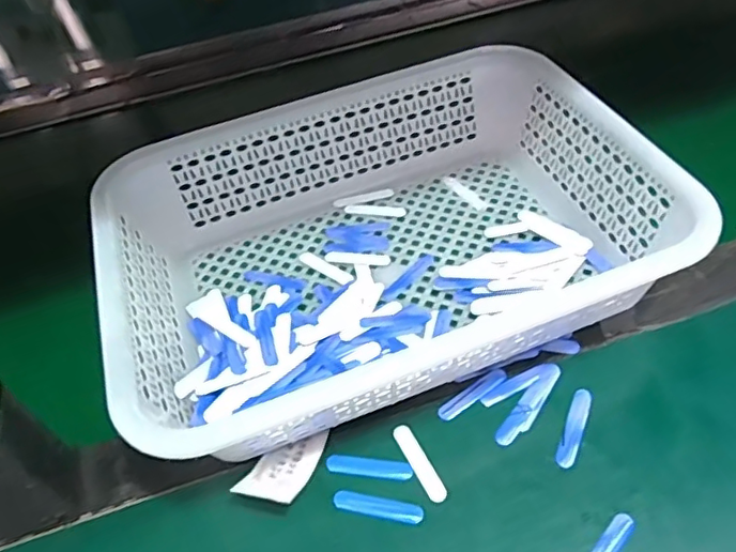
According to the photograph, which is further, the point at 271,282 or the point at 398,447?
the point at 271,282

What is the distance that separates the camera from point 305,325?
42.9cm

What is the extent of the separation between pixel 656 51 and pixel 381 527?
129.5cm

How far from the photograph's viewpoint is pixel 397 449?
1.213 ft

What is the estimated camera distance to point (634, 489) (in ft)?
1.119

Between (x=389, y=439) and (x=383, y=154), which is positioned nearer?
(x=389, y=439)

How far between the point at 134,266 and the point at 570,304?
28.7 cm

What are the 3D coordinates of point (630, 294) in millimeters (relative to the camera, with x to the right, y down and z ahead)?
(163, 12, 377)

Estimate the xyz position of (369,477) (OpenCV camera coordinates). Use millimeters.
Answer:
(1, 118, 361)

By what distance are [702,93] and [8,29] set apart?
1.608 m

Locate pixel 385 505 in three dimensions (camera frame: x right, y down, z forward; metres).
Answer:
(0.010, 0.131, 0.351)

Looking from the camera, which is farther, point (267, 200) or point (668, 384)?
point (267, 200)

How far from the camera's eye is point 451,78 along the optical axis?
1.665 ft

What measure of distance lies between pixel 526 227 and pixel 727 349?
0.532 feet

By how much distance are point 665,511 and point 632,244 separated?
17.6 centimetres

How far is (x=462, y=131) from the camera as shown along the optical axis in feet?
1.748

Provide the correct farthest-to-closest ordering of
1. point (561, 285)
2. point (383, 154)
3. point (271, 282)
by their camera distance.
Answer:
point (383, 154) > point (271, 282) > point (561, 285)

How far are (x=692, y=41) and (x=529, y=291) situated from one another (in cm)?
114.1

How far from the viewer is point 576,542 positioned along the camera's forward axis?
32.7 cm

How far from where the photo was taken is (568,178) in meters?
0.474

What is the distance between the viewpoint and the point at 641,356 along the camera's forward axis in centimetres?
39.2

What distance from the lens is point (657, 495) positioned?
33.7 centimetres

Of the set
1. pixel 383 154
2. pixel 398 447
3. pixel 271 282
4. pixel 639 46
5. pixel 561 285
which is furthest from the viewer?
pixel 639 46
